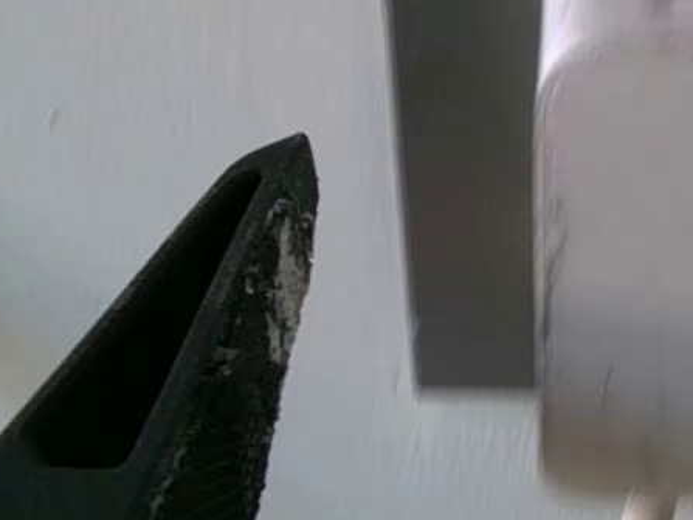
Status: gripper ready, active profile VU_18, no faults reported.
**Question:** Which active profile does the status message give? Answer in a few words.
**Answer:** Profile VU_18

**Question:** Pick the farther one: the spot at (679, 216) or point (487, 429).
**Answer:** I think point (487, 429).

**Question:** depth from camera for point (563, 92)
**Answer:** Roughly 9.1 cm from the viewpoint.

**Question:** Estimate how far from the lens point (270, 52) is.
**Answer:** 15.3 cm from the camera.

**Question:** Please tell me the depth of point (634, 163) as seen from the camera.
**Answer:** It's roughly 9.1 cm from the lens.

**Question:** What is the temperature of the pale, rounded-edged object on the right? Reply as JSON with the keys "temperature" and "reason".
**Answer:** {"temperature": null, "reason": "A photo can't show how warm or cold the object is."}

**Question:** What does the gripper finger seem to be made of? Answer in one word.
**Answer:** Plastic

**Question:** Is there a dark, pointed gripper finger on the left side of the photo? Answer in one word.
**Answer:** Yes

